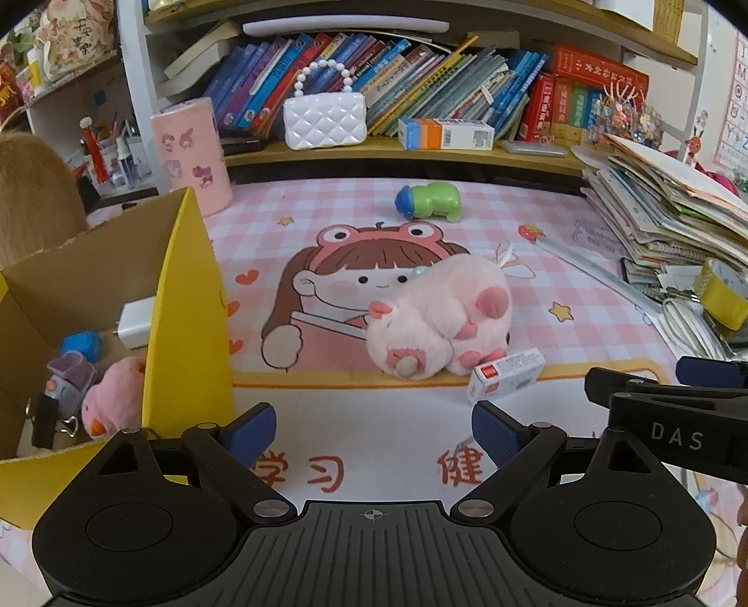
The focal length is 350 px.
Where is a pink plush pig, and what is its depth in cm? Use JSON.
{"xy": [463, 292], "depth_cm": 21.7}
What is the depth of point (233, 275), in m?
0.35
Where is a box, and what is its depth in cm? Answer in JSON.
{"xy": [499, 378], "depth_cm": 22.1}
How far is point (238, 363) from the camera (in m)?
0.27
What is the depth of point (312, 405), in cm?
24.3
